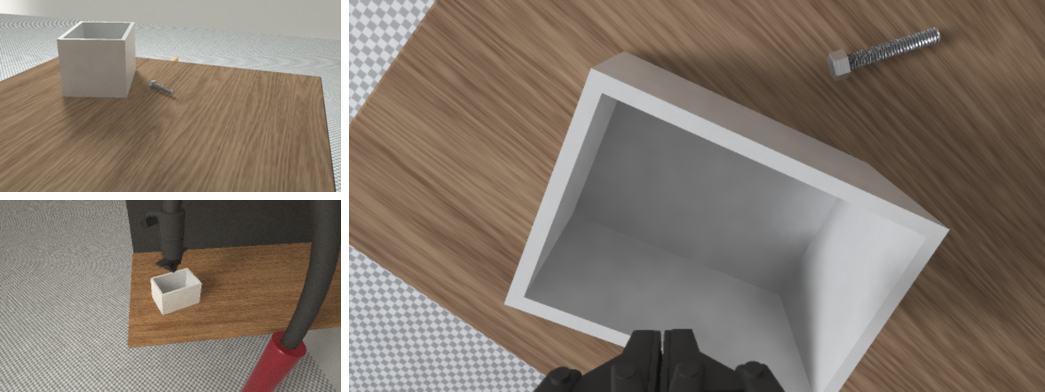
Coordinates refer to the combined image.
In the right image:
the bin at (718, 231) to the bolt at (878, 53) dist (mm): 124
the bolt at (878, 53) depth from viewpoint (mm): 235
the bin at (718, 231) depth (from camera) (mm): 273
